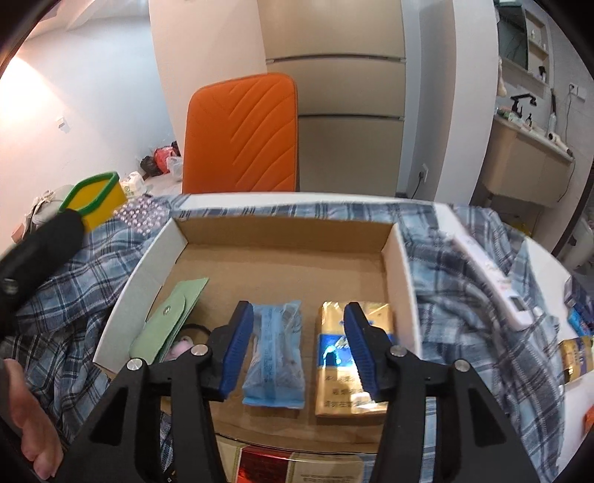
Range to the green pouch at x=167, y=320?
(1) 308 millimeters
(2) 156 millimeters
-> (2)
From the camera, how far is the cardboard tray at x=397, y=260?
(1) 175 millimeters
(2) 253 millimeters
-> (1)
From the camera, how far is the blue soft pack at x=277, y=357?
(1) 131 millimeters
(2) 481 millimeters
(3) 68 millimeters
(4) 251 millimeters
-> (1)
Which is the far one, the rumpled plaid cloth at x=464, y=268 or point x=225, y=126?
(1) point x=225, y=126
(2) the rumpled plaid cloth at x=464, y=268
-> (1)
Report the point-to-point distance between point x=333, y=219 and the blue soft pack at x=277, y=357.
(1) 73 millimeters
(2) 130 millimeters
-> (2)
Report the depth value at point x=148, y=132.
(1) 4497 millimeters
(2) 1137 millimeters
(3) 2261 millimeters
-> (3)
When you look at this picture and think about how far things are from the camera, which would you say is nearer, point x=117, y=159 or point x=234, y=208?
(1) point x=234, y=208
(2) point x=117, y=159
-> (1)
For the log: distance between the green pouch at x=167, y=320 and the cardboard tray at x=397, y=260?
(1) 373 millimeters
(2) 194 millimeters
-> (2)
